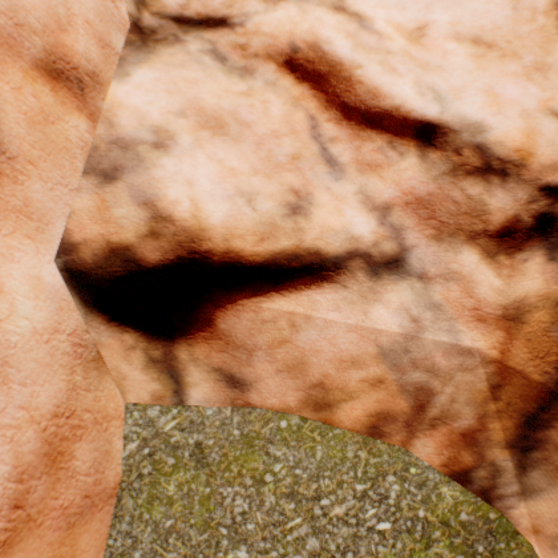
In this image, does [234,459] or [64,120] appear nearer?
[234,459]

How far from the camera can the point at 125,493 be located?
2.86 m

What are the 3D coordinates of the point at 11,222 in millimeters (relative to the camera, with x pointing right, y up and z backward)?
(-1604, 321, -2846)

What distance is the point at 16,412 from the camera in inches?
98.8

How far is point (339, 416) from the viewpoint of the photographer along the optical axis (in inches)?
113

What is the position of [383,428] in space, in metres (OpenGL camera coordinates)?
(0.74, -1.06, -2.83)

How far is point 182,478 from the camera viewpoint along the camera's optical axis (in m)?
2.82

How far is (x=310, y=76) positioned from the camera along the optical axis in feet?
12.8

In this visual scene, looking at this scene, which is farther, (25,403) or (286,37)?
(286,37)

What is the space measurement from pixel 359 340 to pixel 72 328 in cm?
189

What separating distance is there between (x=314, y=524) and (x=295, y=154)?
275 cm

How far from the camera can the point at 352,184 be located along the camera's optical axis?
3.35 m

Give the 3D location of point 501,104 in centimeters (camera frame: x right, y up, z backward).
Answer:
(176, 136, -331)

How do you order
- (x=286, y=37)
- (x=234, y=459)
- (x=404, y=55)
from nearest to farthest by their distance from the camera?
(x=234, y=459), (x=404, y=55), (x=286, y=37)

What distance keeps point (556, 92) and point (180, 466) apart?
12.9 ft

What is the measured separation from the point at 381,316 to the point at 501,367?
83cm

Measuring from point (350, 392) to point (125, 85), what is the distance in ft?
10.5

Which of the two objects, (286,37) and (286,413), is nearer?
(286,413)

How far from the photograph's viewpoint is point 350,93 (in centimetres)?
372

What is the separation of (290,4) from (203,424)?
390 centimetres

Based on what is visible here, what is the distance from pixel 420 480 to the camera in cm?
270

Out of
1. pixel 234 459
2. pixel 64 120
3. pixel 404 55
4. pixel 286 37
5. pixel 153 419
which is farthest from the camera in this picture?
pixel 286 37

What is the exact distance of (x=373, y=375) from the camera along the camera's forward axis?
2.78 m
